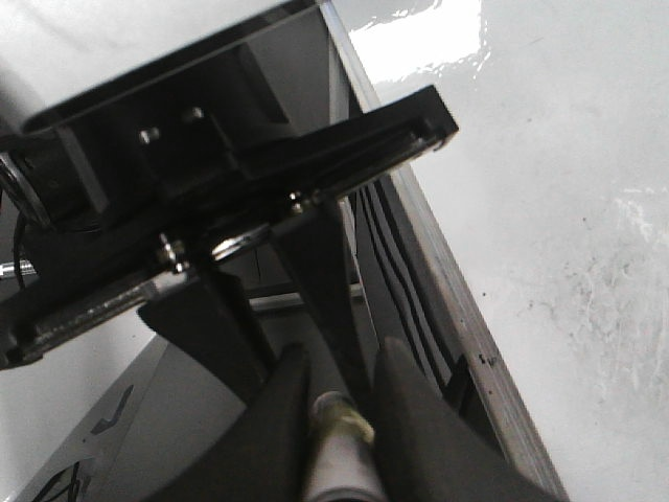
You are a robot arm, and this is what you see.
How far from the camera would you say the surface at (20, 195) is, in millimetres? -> ~339mm
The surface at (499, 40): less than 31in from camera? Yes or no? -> yes
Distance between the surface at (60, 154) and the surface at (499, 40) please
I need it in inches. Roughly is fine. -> ~13in
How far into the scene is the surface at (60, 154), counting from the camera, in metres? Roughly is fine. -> ~0.34m
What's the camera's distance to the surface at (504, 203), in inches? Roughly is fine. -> ~13in
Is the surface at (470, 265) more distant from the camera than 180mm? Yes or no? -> yes
